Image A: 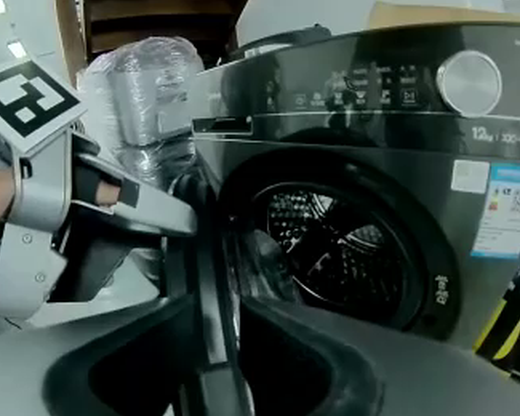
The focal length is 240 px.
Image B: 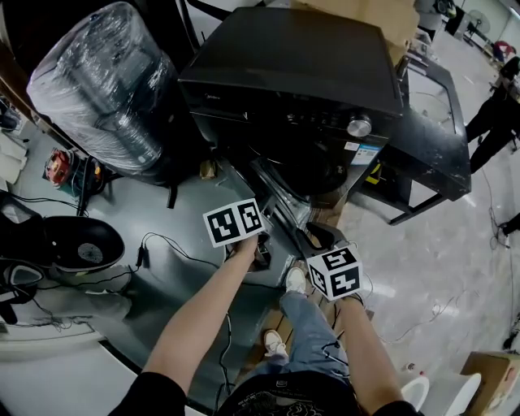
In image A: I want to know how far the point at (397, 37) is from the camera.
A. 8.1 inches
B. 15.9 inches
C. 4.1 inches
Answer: A. 8.1 inches
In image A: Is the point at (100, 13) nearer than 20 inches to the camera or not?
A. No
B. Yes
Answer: A. No
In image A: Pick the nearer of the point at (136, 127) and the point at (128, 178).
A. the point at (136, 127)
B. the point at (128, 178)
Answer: B. the point at (128, 178)
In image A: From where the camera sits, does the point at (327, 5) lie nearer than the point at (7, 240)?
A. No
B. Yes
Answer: A. No
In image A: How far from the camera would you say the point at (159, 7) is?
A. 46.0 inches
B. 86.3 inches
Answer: A. 46.0 inches
